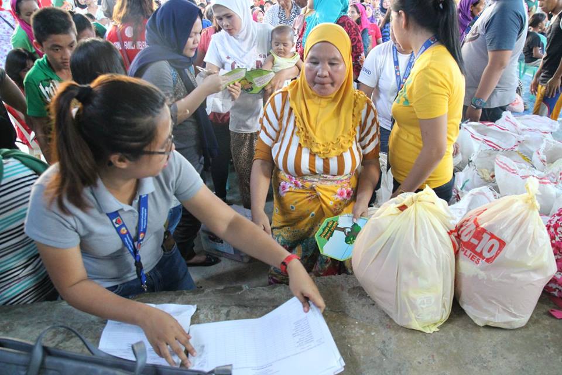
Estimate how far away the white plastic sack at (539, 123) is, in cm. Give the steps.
Edge pixels: (514, 116), (558, 125)
True size: about 35.1 cm
Size in the image = sqrt((558 - 514)^2 + (125 - 116)^2) = 45 px
Focal length: about 360 px
Depth = focal length * true size / size in the image = 360 * 35.1 / 45 = 280.8 cm
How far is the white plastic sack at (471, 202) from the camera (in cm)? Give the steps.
Edge pixels: (451, 213), (493, 189)
True size: about 27.3 cm
Size in the image = sqrt((493 - 451)^2 + (213 - 189)^2) = 48 px
Depth = focal length * true size / size in the image = 360 * 27.3 / 48 = 204.8 cm
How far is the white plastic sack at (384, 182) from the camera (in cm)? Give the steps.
Edge pixels: (384, 153), (378, 207)
True size: about 37.2 cm
Size in the image = sqrt((384 - 378)^2 + (207 - 153)^2) = 54 px
Depth = focal length * true size / size in the image = 360 * 37.2 / 54 = 248.0 cm
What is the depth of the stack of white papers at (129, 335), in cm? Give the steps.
Edge pixels: (102, 330), (189, 330)
True size: about 25.7 cm
Size in the image = 189 - 102 = 87 px
Depth = focal length * true size / size in the image = 360 * 25.7 / 87 = 106.3 cm
